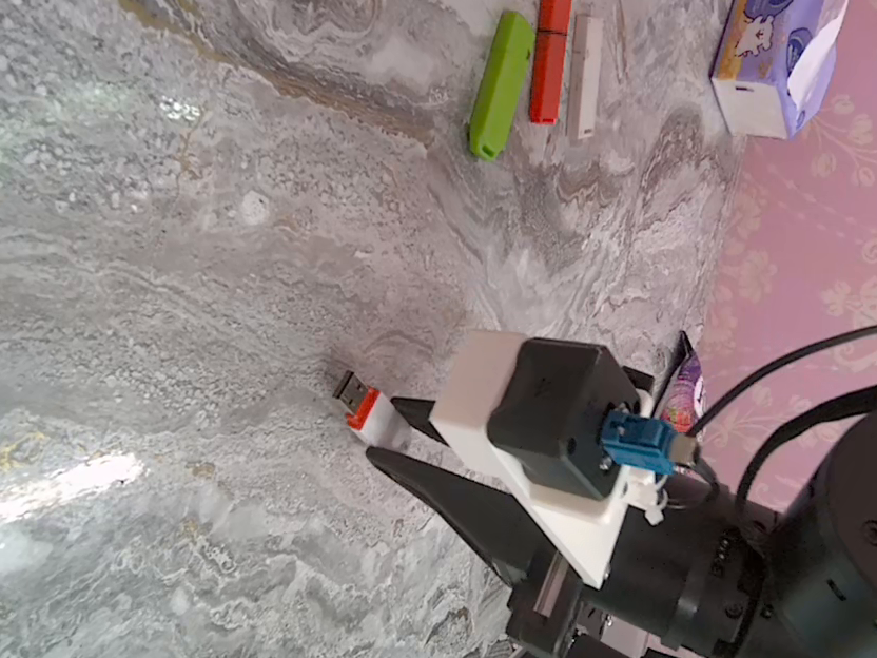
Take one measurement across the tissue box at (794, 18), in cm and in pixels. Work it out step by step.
Real size ≈ 7.9 cm
Opposite edges: (733, 4), (839, 29)
Size in pixels = sqrt((839 - 733)^2 + (29 - 4)^2) = 109 px
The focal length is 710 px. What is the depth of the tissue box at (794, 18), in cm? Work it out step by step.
Depth = focal length * real size / size in pixels = 710 * 7.9 / 109 = 51.5 cm
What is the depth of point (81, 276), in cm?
18.5
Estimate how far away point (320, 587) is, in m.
0.308
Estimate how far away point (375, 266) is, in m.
0.281
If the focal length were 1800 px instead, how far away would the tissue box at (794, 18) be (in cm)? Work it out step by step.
Depth = focal length * real size / size in pixels = 1800 * 7.9 / 109 = 130.5 cm
